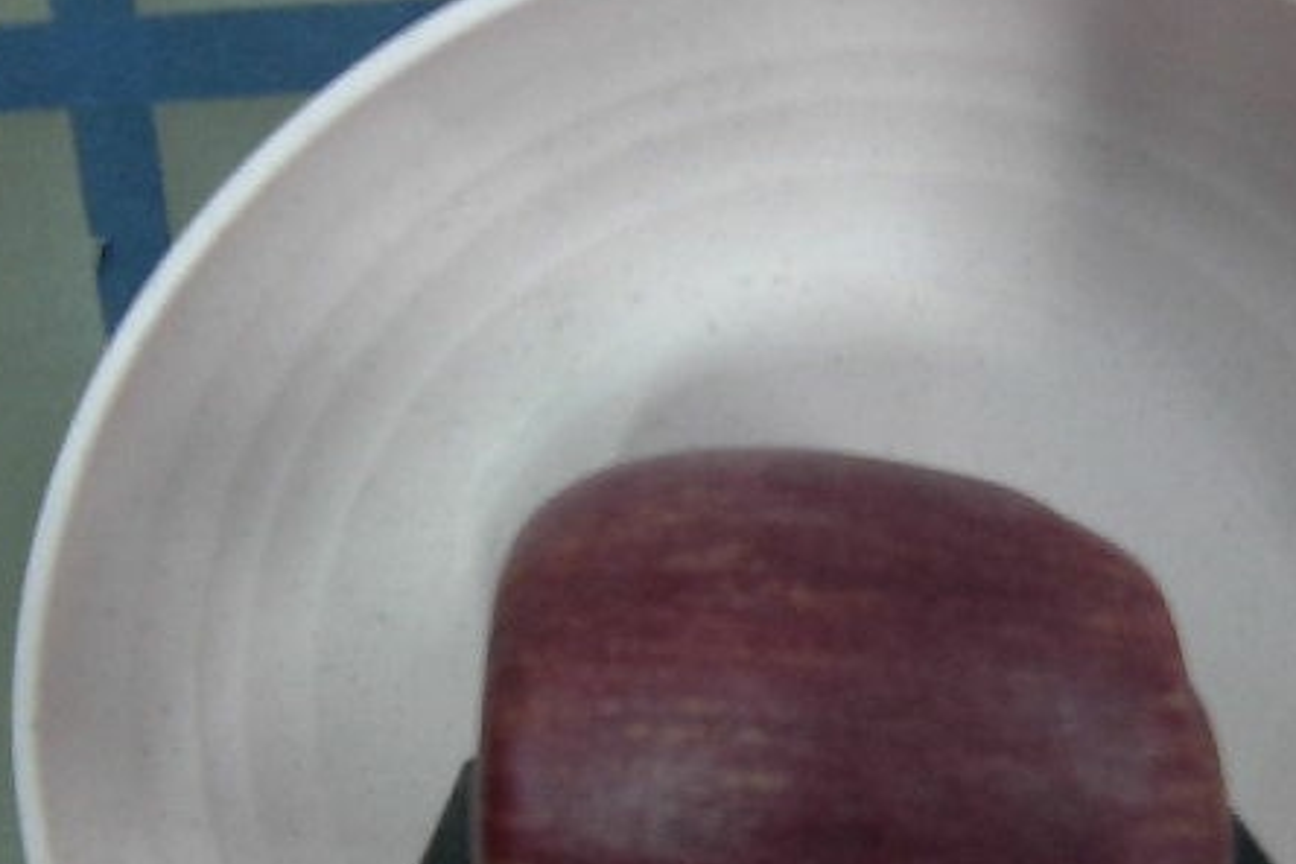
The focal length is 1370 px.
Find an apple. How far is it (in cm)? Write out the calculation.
Location: (856, 853)
Opposite edges: (477, 814), (1230, 823)
Apparent size = sqrt((1230 - 477)**2 + (823 - 814)**2) = 753 px
Real size ~ 6.3 cm
Distance from the camera = focal length * real size / apparent size = 1370 * 6.3 / 753 = 11.5 cm
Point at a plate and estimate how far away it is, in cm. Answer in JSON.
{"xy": [1049, 197], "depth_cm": 15.8}
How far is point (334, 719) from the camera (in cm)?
17.7
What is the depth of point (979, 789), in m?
0.109
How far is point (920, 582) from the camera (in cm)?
11.7
